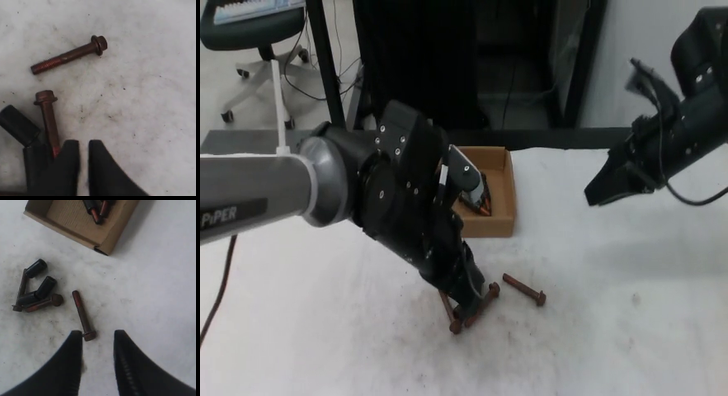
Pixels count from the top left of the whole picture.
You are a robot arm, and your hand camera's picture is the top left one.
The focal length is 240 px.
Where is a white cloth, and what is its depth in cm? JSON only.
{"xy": [157, 80], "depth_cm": 23.8}
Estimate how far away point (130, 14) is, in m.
0.257
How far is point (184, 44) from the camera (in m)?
0.257
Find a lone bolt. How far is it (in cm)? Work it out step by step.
Pixel: (69, 56)
Opposite edges: (38, 62), (107, 42)
Span in pixels = √((107 - 38)² + (62 - 42)²) = 72 px
Real span ≈ 6.7 cm
Depth = focal length × real span / span in pixels = 240 × 6.7 / 72 = 22.3 cm
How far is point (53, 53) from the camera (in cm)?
22.9
